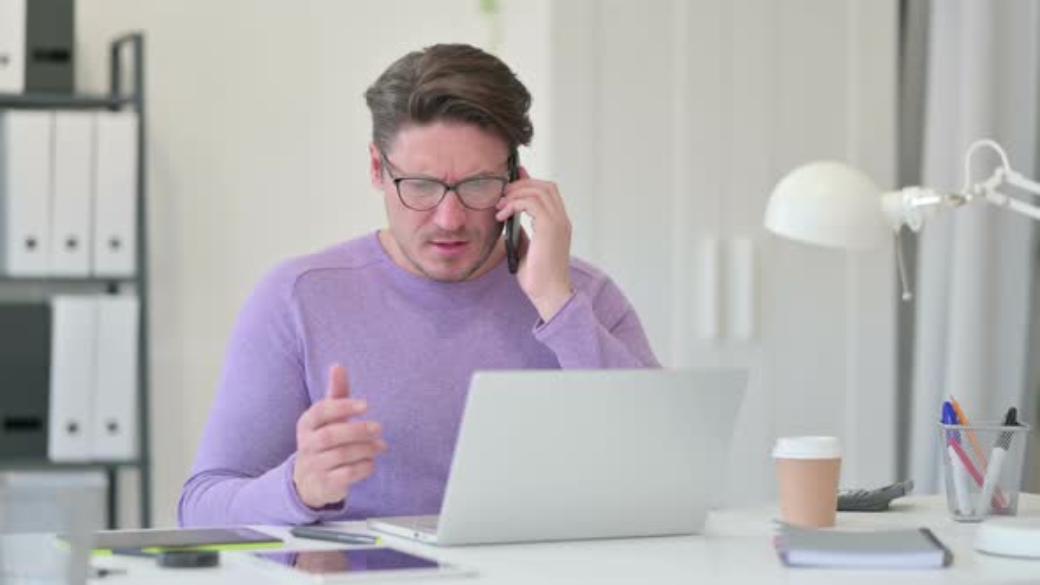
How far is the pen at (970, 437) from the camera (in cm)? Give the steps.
Opposite edges: (953, 395), (985, 470)
Real span across the line of sight ≈ 10.0 cm
Span in the image = sqrt((985 - 953)^2 + (470 - 395)^2) = 82 px
Focal length ≈ 2530 px
Depth = focal length * real span / span in the image = 2530 * 10.0 / 82 = 308.5 cm
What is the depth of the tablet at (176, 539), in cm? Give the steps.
Opposite edges: (93, 543), (283, 539)
Real span across the line of sight ≈ 21.2 cm
Span in the image = sqrt((283 - 93)^2 + (543 - 539)^2) = 190 px
Depth = focal length * real span / span in the image = 2530 * 21.2 / 190 = 282.3 cm
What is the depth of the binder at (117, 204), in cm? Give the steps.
Opposite edges: (116, 111), (114, 277)
Real span across the line of sight ≈ 28.8 cm
Span in the image = sqrt((116 - 114)^2 + (277 - 111)^2) = 166 px
Depth = focal length * real span / span in the image = 2530 * 28.8 / 166 = 438.9 cm
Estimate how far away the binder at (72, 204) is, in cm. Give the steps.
Opposite edges: (74, 110), (71, 277)
Real span across the line of sight ≈ 28.9 cm
Span in the image = sqrt((74 - 71)^2 + (277 - 110)^2) = 167 px
Depth = focal length * real span / span in the image = 2530 * 28.9 / 167 = 437.8 cm
